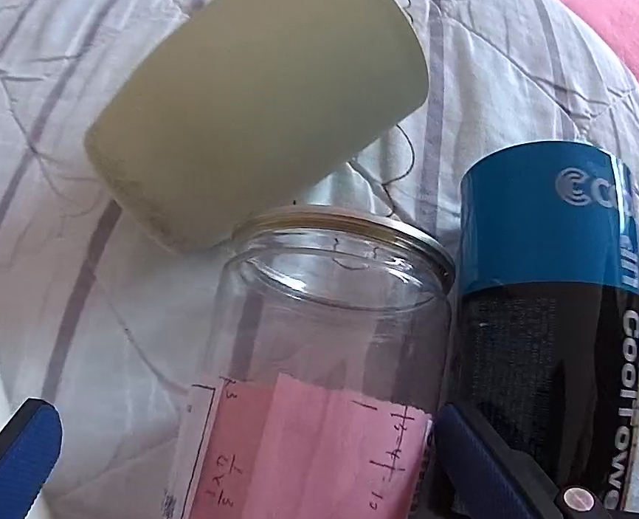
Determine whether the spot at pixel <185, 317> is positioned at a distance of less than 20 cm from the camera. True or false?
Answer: True.
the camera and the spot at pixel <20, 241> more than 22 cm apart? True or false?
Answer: False.
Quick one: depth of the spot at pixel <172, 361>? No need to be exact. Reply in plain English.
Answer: That's 15 cm.
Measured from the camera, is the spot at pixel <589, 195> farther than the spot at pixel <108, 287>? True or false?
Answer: False.
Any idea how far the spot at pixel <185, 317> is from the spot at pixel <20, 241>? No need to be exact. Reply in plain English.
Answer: Roughly 9 cm in a straight line.
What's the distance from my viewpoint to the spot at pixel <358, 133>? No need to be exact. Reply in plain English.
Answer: Maybe 14 cm.
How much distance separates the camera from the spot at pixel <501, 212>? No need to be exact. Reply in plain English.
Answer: The depth is 12 cm.
